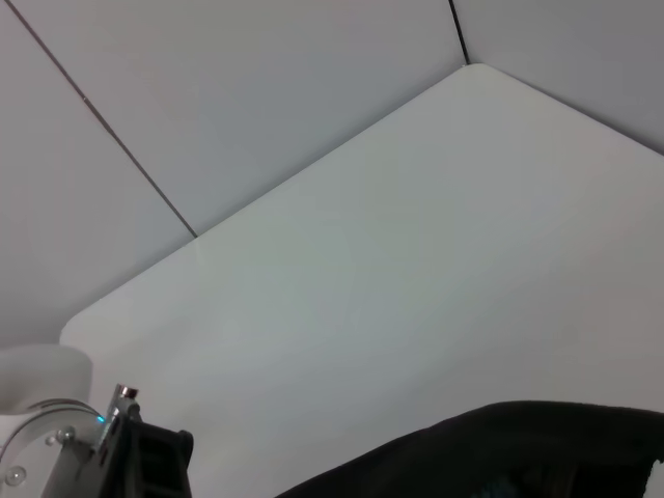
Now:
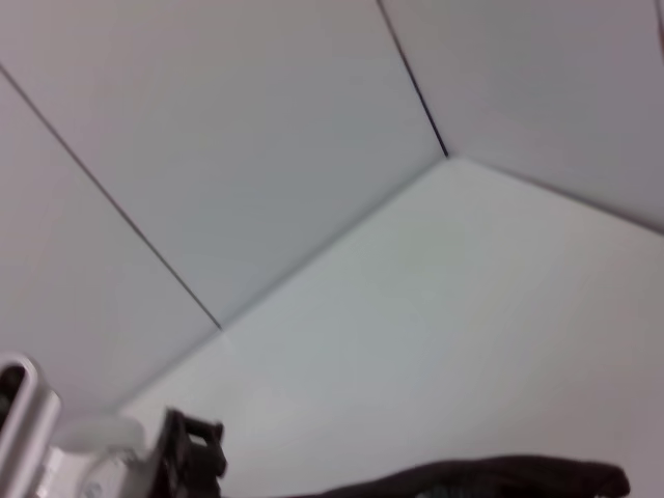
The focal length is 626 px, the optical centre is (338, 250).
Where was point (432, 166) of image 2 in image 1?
[449, 72]
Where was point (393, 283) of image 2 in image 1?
[395, 208]
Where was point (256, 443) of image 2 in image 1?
[229, 374]
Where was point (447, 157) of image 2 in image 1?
[468, 62]
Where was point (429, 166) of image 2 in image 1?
[446, 72]
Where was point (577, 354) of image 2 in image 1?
[605, 316]
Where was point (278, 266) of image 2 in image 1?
[264, 173]
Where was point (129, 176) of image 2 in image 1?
[93, 52]
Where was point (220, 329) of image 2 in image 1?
[195, 237]
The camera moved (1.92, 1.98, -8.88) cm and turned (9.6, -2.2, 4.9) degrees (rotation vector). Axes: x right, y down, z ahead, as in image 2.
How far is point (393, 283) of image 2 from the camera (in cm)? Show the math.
Match in image 1: (395, 208)
Lens distortion: small
With the camera's turn undone = (395, 208) rotated by (-9.6, 2.2, -4.9) degrees = (420, 307)
Shift in x = 420 - 393 = 27 px
Pixels from centre = 420 - 338 = 82 px
Depth = (focal length × move right - pixels from centre × move ahead) / shift = (626 × 1.92 - 82 × (-8.88)) / 27 = (1201.92 - (-728.16)) / 27 = 1930.08 / 27 = 71.5 cm
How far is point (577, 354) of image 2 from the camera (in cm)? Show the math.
Match in image 1: (605, 316)
Lens distortion: small
With the camera's turn undone = (605, 316) rotated by (-9.6, 2.2, -4.9) degrees = (652, 401)
Shift in x = 652 - 577 = 75 px
Pixels from centre = 652 - 338 = 314 px
Depth = (focal length × move right - pixels from centre × move ahead) / shift = (626 × 1.92 - 314 × (-8.88)) / 75 = (1201.92 - (-2788.32)) / 75 = 3990.24 / 75 = 53.2 cm
